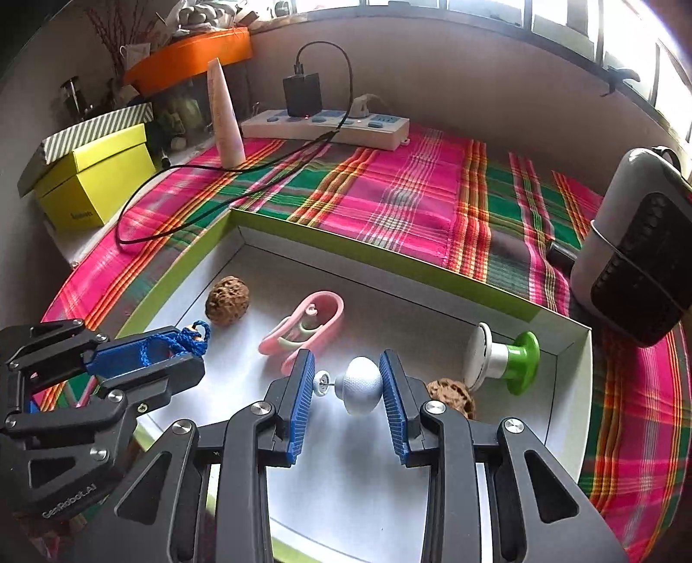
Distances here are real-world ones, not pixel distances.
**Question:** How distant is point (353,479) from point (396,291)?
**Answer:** Estimated: 104 mm.

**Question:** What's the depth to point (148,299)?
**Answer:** The camera is 127 mm from point (148,299).

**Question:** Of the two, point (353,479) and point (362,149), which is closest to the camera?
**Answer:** Point (353,479) is closer.

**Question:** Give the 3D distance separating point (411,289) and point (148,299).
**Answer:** Best guess: 155 mm.

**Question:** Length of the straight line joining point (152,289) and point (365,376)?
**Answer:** roughly 130 mm

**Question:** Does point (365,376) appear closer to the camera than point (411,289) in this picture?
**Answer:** Yes

